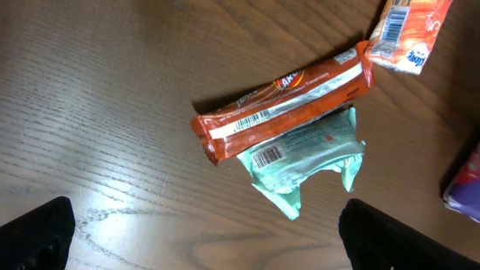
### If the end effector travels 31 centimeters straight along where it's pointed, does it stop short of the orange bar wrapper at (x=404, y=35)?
No

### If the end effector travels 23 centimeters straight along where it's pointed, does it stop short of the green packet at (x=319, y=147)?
No

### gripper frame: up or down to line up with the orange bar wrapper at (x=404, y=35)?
Up

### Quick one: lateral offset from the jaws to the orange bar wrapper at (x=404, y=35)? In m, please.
0.166 meters to the right

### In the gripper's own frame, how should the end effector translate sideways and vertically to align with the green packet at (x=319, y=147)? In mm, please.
100 millimeters to the right; 61 millimeters down

